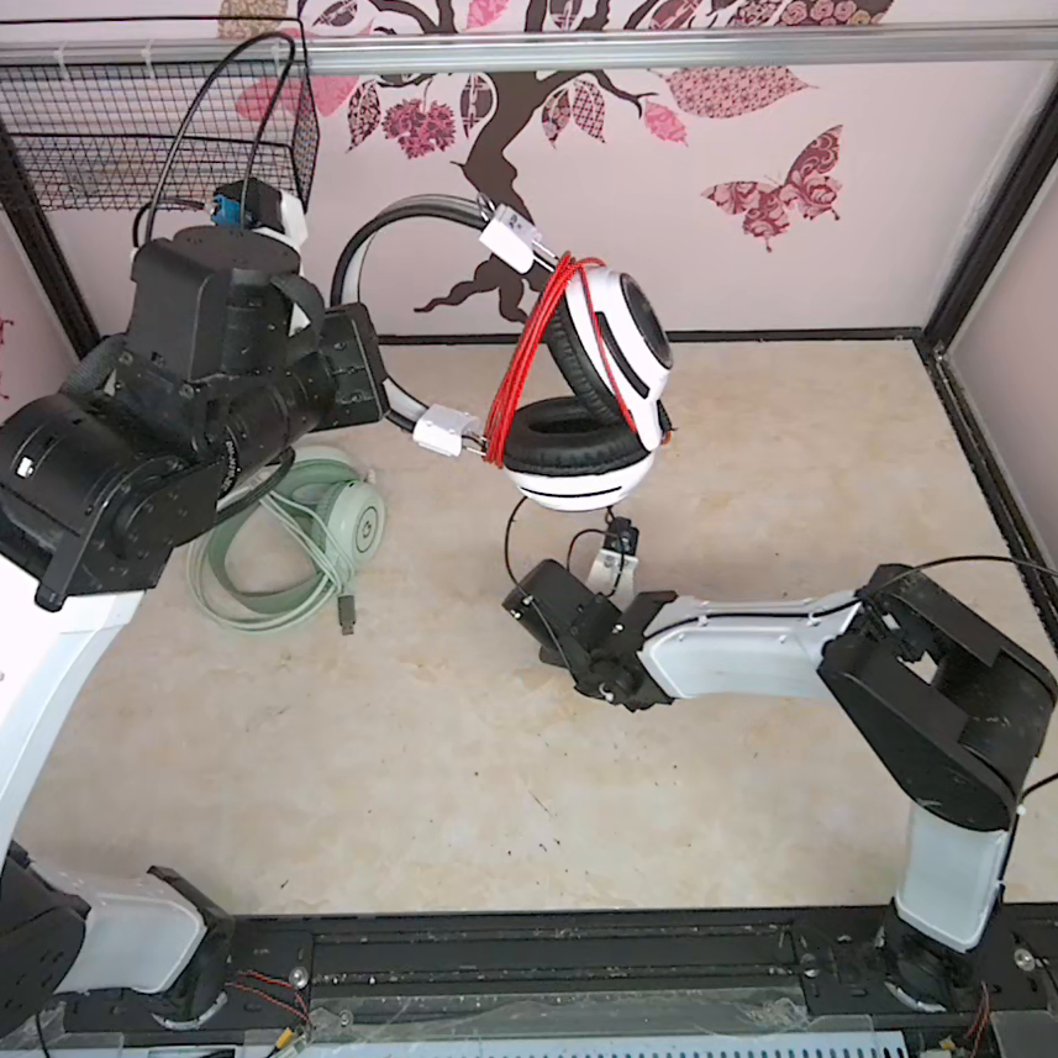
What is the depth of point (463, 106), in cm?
102.1
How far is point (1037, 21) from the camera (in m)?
0.960
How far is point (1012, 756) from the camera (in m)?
0.488
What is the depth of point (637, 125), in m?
1.042
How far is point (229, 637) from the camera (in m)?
0.954
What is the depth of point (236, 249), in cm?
40.5
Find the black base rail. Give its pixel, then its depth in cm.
(509, 983), 76.4 cm
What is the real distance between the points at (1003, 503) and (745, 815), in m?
0.562
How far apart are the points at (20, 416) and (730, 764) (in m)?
0.744
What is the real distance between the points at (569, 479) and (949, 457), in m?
0.783
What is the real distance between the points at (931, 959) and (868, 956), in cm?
11.9
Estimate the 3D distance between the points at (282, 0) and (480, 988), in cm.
94.4
